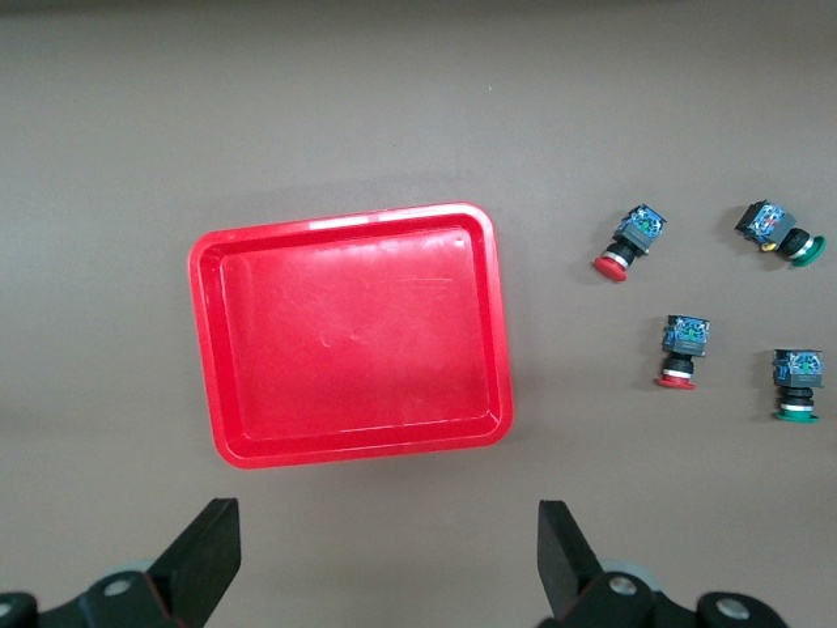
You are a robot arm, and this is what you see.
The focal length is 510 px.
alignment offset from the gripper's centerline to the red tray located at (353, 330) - left 68 millimetres; up 14 millimetres
